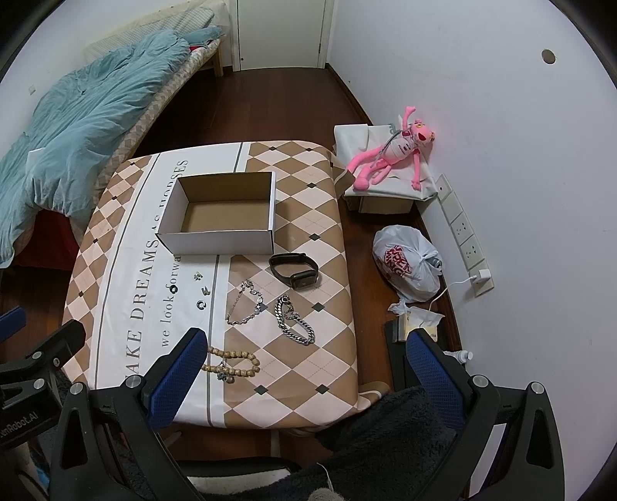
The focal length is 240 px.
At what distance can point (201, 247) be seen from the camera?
0.351 m

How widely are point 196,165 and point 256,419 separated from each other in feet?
1.680

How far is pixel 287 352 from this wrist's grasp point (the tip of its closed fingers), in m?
0.211

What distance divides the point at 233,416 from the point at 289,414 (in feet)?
0.258

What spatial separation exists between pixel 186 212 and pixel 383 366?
29.08 inches

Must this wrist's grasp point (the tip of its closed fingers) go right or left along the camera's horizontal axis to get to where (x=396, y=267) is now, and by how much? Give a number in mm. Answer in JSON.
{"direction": "right", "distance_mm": 282}

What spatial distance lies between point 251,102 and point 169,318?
5.500 ft

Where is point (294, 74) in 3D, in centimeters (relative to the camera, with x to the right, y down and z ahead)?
(-11.1, -178.9, 174.3)

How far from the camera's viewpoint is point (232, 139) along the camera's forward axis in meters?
1.194

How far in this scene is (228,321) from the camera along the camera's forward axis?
1.080ft

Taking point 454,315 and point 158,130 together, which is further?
point 158,130

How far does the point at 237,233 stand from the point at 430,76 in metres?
0.934

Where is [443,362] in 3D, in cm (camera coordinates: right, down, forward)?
(5.2, 3.8, 7.4)

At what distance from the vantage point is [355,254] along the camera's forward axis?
904 mm

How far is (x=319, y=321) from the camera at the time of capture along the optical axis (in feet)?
1.118

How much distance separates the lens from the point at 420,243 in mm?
754

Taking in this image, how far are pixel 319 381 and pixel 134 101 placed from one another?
0.978 m

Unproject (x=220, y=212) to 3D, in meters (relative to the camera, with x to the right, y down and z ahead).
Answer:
(-0.158, -0.091, 0.410)

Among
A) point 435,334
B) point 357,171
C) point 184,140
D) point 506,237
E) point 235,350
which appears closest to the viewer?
point 235,350

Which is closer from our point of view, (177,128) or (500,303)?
(500,303)

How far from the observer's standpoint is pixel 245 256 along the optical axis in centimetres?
37.8

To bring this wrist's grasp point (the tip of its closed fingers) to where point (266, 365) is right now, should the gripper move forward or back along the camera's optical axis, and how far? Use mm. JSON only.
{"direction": "forward", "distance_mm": 177}

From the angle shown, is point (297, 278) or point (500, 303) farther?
point (500, 303)

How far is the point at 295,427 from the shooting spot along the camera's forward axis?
0.904 ft

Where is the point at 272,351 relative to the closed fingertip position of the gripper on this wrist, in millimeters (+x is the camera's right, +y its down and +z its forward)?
(-49, 88, 188)

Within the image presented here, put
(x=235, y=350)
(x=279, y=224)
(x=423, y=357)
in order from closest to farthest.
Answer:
1. (x=423, y=357)
2. (x=235, y=350)
3. (x=279, y=224)

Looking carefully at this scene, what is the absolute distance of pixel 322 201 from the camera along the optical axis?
438 millimetres
